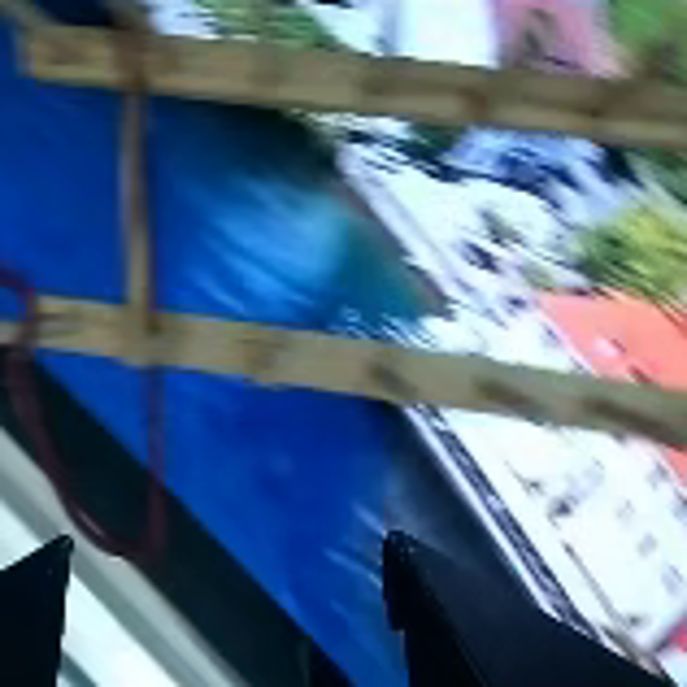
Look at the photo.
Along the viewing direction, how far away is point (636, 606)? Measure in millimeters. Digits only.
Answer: 415
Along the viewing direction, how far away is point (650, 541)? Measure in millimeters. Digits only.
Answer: 415
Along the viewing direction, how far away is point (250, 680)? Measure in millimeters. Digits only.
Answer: 418
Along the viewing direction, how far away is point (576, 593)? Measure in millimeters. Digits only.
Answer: 415
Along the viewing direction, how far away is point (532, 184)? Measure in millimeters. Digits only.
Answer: 412
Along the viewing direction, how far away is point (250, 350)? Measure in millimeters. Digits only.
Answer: 414
